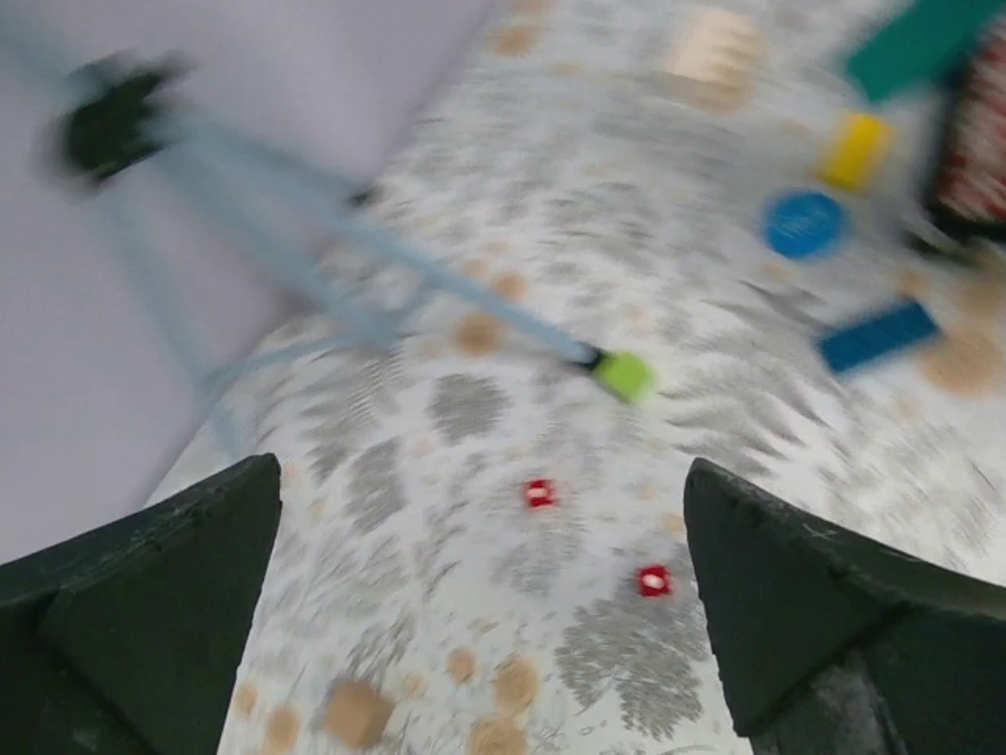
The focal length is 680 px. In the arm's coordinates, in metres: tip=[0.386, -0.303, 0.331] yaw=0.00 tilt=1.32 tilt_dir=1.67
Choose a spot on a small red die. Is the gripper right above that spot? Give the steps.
Small red die: at (656, 582)
Going straight down, the gripper lands at: (649, 614)
Gap right in the picture ≈ 0.008 m
Gap up in the picture ≈ 0.015 m
Picture right, in the arm's axes = (cos(yaw), sin(yaw)) = (cos(0.00), sin(0.00)) = (1.000, 0.000)
Picture up, in the arm's axes = (-sin(yaw), cos(yaw)) = (0.000, 1.000)
Move = gap right × picture right + gap up × picture up = 0.008 × (1.000, 0.000) + 0.015 × (0.000, 1.000) = (0.008, 0.015) m
New position = tip + move = (0.386, -0.303) + (0.008, 0.015) = (0.394, -0.288) m
Distance to move = √(0.008² + 0.015²) = 0.017 m
Lined up (within 0.02 m)? 0.017 < 0.02, so yes
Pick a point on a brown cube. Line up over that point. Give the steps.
Brown cube: at (359, 711)
Going straight down, the gripper lands at: (649, 614)
Gap right in the picture ≈ -0.184 m
Gap up in the picture ≈ -0.056 m
Picture right, in the arm's axes = (cos(yaw), sin(yaw)) = (cos(0.00), sin(0.00)) = (1.000, 0.000)
Picture up, in the arm's axes = (-sin(yaw), cos(yaw)) = (0.000, 1.000)
Move = gap right × picture right + gap up × picture up = -0.184 × (1.000, 0.000) + (-0.056) × (0.000, 1.000) = (-0.184, -0.056) m
New position = tip + move = (0.386, -0.303) + (-0.184, -0.056) = (0.202, -0.359) m
Distance to move = √((-0.184)² + (-0.056)²) = 0.192 m
Lined up already (within 0.02 m)? 0.192 ≥ 0.02, so no
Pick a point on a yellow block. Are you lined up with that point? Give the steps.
Yellow block: at (859, 148)
Going straight down, the gripper lands at: (649, 614)
Gap right in the picture ≈ 0.171 m
Gap up in the picture ≈ 0.290 m
Picture right, in the arm's axes = (cos(yaw), sin(yaw)) = (cos(0.00), sin(0.00)) = (1.000, 0.000)
Picture up, in the arm's axes = (-sin(yaw), cos(yaw)) = (0.000, 1.000)
Move = gap right × picture right + gap up × picture up = 0.171 × (1.000, 0.000) + 0.290 × (0.000, 1.000) = (0.171, 0.290) m
New position = tip + move = (0.386, -0.303) + (0.171, 0.290) = (0.557, -0.013) m
Distance to move = √(0.171² + 0.290²) = 0.337 m
Lined up (within 0.02 m)? 0.337 ≥ 0.02, so no
